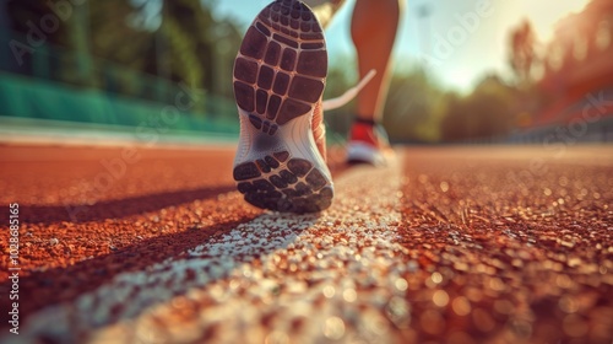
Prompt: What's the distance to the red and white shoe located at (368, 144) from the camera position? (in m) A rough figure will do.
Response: 1.50 m from the camera.

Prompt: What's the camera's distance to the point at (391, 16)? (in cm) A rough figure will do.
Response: About 130 cm from the camera.

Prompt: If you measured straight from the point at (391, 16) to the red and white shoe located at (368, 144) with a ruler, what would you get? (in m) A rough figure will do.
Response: My estimate is 0.33 m.

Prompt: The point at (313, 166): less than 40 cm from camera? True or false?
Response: false

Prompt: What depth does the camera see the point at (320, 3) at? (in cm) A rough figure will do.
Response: The camera is 96 cm from the point at (320, 3).

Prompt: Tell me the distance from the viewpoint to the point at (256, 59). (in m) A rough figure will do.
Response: Looks like 0.83 m.

